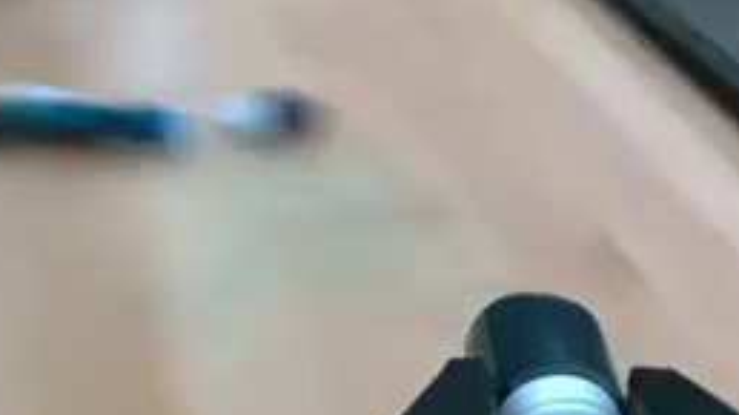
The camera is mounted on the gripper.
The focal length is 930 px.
Compute the depth of point column 156, row 153 in camera coordinates. 432 millimeters
Of point column 350, row 359 and point column 551, row 4, which has the smaller depth? Point column 350, row 359
Estimate the real-world distance between point column 156, row 153 and point column 726, row 4. 2613 millimeters
Depth-wise, point column 726, row 4 or point column 127, row 336: which comes first? Point column 127, row 336
the depth at point column 562, row 253? 382 millimeters
